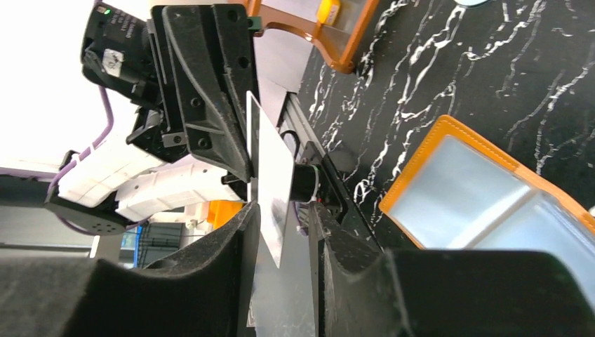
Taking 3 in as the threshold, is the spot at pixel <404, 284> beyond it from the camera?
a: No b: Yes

a

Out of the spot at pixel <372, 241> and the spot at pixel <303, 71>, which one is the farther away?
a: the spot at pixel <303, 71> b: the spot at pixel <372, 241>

a

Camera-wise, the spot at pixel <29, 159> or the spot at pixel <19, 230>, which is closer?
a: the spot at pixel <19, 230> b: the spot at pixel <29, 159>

b

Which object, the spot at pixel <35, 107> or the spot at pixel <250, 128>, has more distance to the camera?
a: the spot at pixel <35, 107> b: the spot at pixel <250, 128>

a

